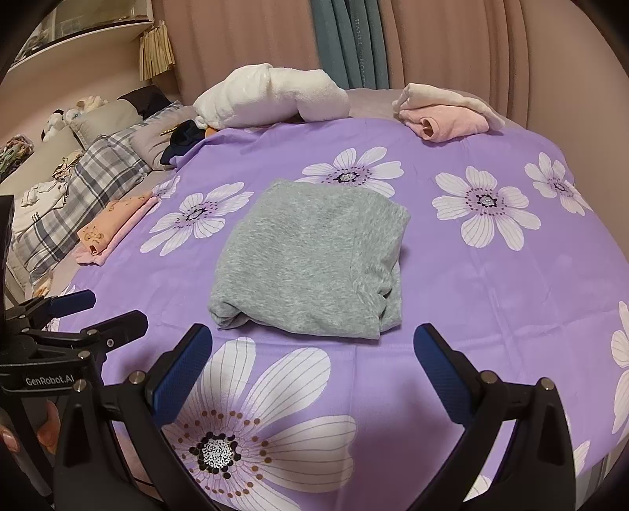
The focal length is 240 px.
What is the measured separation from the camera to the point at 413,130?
520mm

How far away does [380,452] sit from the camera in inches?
5.61

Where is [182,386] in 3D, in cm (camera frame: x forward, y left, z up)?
(7.4, 5.2, -5.0)

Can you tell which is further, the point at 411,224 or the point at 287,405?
the point at 411,224

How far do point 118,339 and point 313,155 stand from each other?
572 mm

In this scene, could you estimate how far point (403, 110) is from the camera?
559 mm

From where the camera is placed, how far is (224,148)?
64.6cm

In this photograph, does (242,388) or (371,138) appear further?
(371,138)

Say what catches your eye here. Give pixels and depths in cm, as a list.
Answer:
- grey garment (311, 260): 26.2 cm

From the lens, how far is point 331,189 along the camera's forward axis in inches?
12.30

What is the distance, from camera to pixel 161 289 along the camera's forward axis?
0.32m

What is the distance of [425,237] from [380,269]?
130mm

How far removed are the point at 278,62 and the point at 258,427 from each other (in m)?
1.59

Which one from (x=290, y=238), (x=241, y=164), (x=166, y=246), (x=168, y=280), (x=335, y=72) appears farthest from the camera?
(x=335, y=72)

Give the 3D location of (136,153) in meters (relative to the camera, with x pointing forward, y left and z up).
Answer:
(0.796, 0.813, 0.473)

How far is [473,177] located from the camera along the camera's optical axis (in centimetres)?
41.4

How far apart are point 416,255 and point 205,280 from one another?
285mm

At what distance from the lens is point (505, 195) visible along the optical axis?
363mm
